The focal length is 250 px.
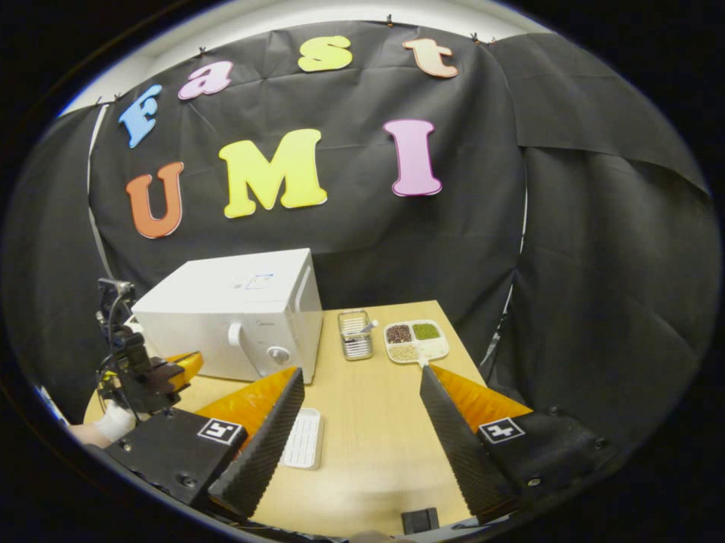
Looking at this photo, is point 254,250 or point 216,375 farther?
point 254,250

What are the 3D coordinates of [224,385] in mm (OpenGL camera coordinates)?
(-336, -314, -460)

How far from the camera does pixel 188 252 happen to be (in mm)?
743

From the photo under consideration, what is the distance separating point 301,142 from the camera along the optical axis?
677 mm

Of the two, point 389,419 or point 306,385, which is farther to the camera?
point 306,385

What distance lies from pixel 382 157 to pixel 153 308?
2.620 ft

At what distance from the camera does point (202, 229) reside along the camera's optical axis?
0.731m

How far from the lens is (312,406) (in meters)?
0.424

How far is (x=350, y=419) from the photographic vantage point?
0.390 m

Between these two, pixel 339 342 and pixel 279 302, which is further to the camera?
pixel 339 342

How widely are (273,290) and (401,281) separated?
1.768ft

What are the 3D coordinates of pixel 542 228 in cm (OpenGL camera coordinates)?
(65.9, 18.1, -69.3)

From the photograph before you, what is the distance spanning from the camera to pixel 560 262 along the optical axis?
636 mm

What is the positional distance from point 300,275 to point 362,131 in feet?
1.867

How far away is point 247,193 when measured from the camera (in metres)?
0.725

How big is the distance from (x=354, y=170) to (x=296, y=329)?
0.583 m

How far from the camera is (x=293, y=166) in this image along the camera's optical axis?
2.319 feet

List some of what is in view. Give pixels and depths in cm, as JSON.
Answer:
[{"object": "white ridged tray", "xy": [303, 439], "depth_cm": 32.9}, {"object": "metal container", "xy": [356, 336], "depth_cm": 57.7}, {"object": "microwave", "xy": [239, 317], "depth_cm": 37.7}]
